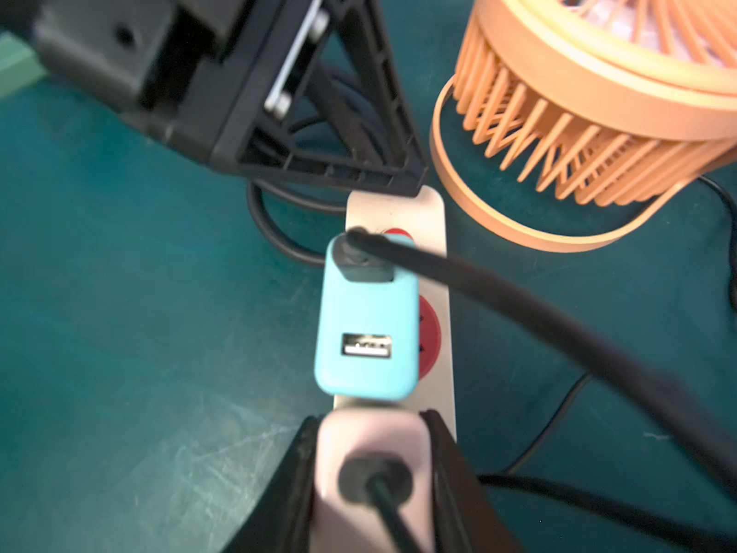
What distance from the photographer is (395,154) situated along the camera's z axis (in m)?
0.145

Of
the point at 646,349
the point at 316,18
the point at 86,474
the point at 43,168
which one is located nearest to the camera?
the point at 316,18

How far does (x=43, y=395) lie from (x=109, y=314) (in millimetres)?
44

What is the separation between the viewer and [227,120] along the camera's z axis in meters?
0.095

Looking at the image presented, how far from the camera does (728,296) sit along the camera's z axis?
179mm

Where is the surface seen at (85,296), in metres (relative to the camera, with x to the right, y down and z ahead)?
(-0.159, 0.010, 0.170)

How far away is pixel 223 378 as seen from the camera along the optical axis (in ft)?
0.529

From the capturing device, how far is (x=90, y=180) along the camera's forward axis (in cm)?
19.2

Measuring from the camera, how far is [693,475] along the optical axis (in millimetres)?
154

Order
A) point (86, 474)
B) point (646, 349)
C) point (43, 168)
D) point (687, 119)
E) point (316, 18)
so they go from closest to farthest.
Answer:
point (316, 18) < point (687, 119) < point (86, 474) < point (646, 349) < point (43, 168)

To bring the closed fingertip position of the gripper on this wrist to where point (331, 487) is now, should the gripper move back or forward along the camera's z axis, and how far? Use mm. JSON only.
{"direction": "back", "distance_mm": 22}

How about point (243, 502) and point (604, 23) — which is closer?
point (604, 23)

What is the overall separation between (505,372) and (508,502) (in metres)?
0.053

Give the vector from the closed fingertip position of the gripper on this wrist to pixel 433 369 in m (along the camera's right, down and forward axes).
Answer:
(0.024, -0.011, 0.034)

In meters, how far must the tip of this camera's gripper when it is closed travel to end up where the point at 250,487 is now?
0.090

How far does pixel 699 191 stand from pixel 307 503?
27.6 centimetres

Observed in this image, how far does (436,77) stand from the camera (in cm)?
22.3

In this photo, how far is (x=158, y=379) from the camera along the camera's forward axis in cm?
16.0

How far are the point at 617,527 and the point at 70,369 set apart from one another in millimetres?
272

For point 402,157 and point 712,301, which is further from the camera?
point 712,301

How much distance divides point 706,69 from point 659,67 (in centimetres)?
1.6

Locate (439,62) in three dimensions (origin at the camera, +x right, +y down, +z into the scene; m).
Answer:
(0.053, -0.150, 0.228)

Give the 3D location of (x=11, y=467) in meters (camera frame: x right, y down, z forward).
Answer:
(-0.168, 0.084, 0.145)

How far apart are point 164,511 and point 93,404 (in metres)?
0.061

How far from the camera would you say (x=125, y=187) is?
7.54 inches

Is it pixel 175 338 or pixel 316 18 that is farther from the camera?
pixel 175 338

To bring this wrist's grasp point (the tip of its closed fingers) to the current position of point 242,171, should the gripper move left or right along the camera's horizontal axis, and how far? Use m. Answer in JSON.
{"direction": "left", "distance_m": 0.046}
